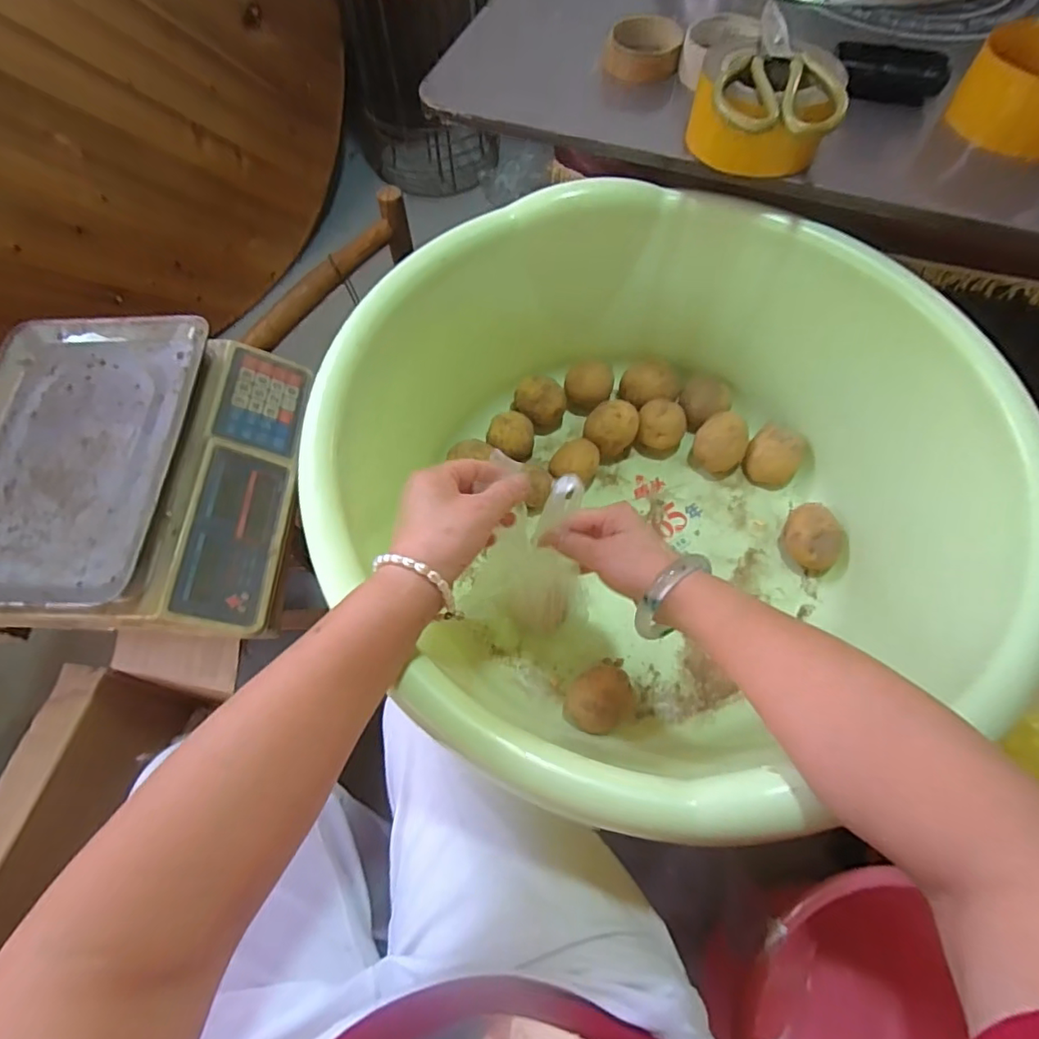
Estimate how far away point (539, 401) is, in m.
0.660
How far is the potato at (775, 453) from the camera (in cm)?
64.3
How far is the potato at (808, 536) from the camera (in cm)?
60.6
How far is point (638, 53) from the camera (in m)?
0.587
